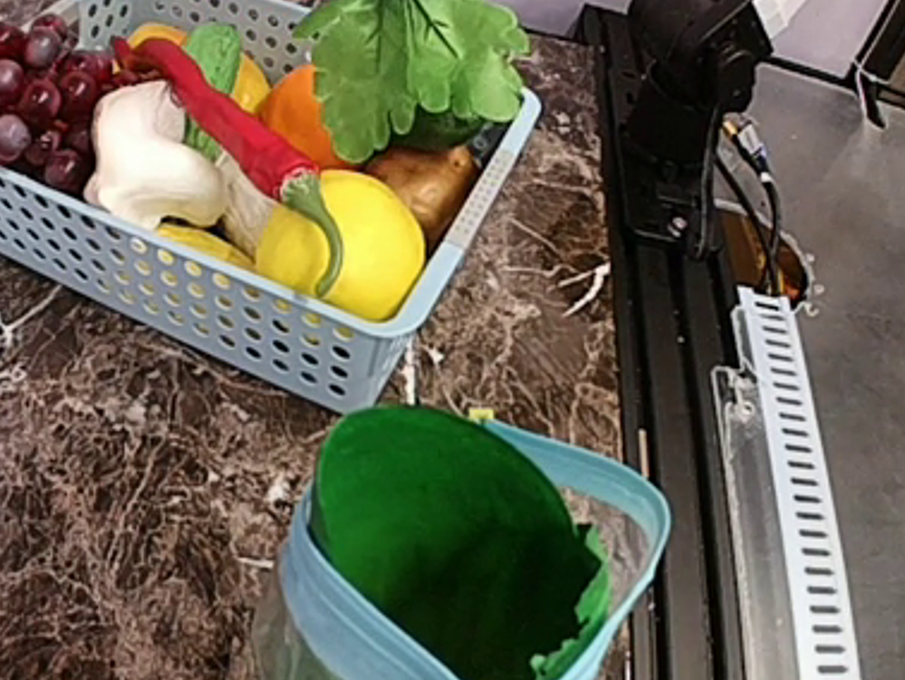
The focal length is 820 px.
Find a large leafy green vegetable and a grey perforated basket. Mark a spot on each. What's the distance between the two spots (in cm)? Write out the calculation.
Large leafy green vegetable: pixel (410, 44), depth ≈ 31.9 cm
Grey perforated basket: pixel (298, 343), depth ≈ 35.8 cm
Gap across the image ≈ 13.2 cm
Depth gap = 35.8 - 31.9 = 3.9 cm
Total distance = √(gap across the image² + depth gap²) = √(13.2² + 3.9²) = 13.8 cm
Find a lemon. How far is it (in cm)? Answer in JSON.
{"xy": [384, 235], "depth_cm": 34.4}
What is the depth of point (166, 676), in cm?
30.1
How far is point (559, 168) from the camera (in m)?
0.56
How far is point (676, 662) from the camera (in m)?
0.35
